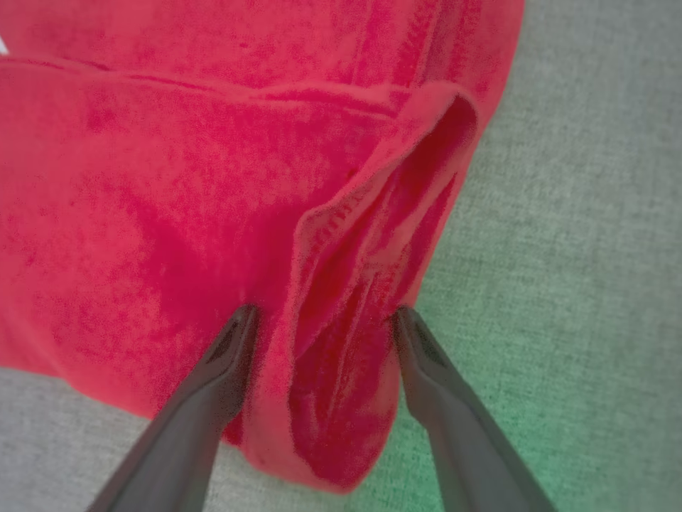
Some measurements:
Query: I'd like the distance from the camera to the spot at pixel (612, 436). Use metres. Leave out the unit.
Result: 0.095
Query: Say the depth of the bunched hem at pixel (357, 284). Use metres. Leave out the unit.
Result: 0.093
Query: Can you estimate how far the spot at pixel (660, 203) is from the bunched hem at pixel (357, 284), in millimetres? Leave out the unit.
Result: 88
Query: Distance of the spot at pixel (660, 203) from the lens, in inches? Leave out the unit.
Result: 3.9
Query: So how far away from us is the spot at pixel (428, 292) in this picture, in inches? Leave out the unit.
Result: 3.8
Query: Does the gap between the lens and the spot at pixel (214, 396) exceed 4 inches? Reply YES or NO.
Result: NO
